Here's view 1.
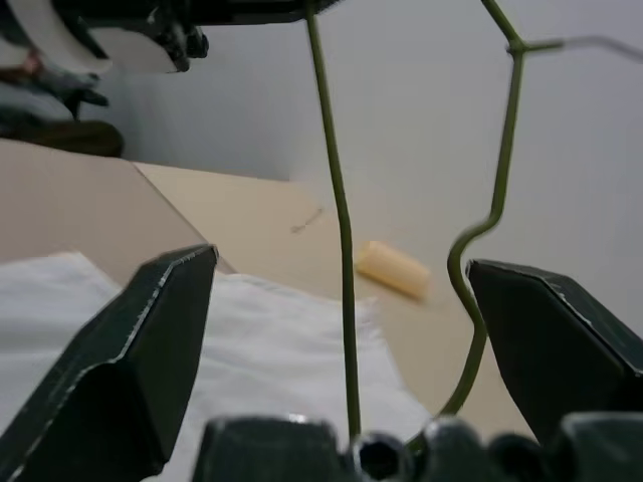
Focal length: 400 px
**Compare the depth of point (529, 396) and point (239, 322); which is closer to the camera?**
point (529, 396)

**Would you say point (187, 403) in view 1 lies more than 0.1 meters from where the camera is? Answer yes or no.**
no

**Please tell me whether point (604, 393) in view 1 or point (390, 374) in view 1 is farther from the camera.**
point (390, 374) in view 1

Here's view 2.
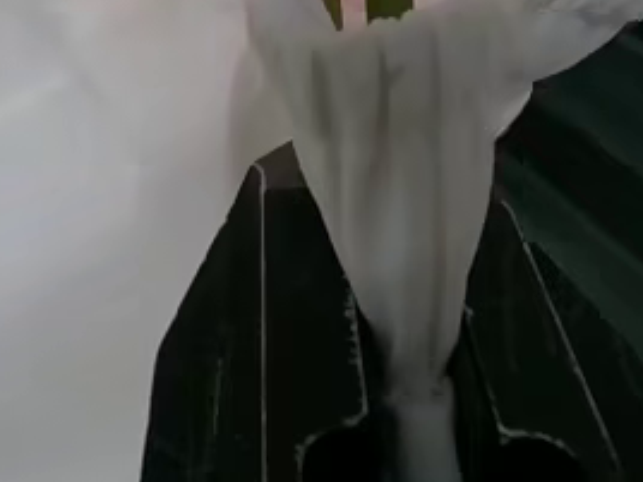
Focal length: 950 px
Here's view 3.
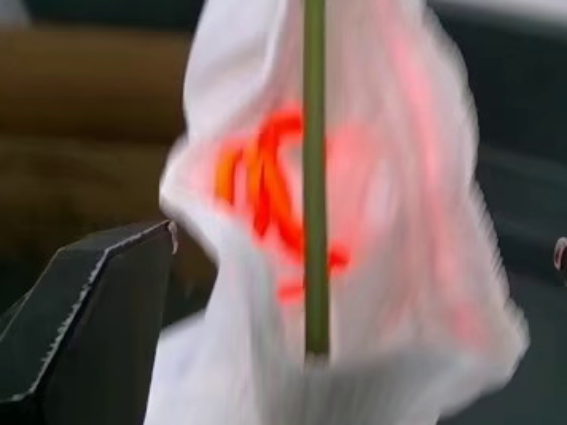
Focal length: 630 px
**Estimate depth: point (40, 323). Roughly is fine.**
about 0.07 meters

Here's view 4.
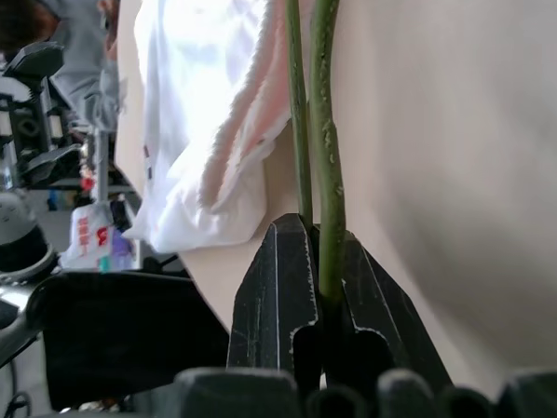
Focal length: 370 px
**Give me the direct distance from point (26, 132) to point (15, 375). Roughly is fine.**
about 0.29 meters

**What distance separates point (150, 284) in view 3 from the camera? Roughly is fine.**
about 0.09 meters

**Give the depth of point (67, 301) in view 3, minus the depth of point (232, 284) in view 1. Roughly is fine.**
-0.41 meters

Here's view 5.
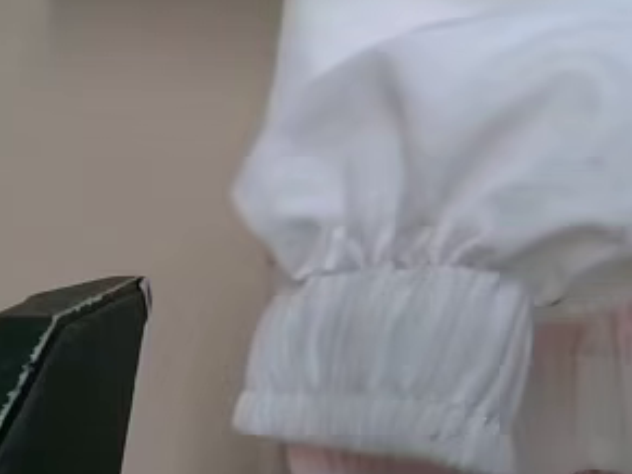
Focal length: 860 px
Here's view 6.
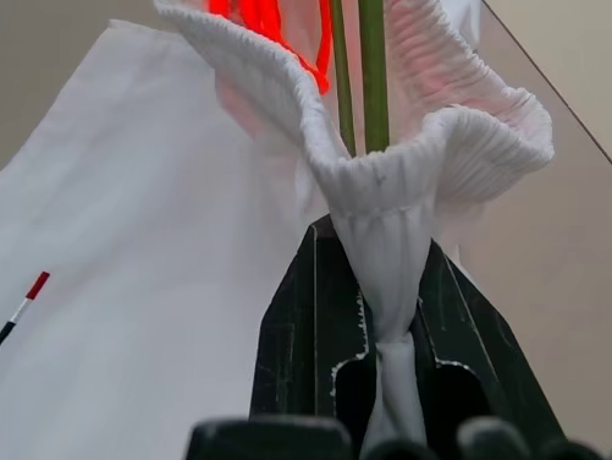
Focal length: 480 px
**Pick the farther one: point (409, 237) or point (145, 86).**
point (145, 86)

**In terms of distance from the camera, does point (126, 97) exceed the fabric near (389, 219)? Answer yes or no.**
yes

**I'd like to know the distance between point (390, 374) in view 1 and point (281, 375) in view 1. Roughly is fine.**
about 0.15 meters

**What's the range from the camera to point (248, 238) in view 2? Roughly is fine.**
about 0.07 meters

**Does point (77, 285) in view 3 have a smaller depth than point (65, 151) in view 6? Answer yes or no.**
yes

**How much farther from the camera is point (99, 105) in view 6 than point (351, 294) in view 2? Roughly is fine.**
0.21 meters

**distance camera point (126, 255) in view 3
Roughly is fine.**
about 0.08 meters

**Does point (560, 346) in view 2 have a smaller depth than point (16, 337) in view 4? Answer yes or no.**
yes

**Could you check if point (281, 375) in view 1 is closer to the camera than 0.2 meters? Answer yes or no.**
no

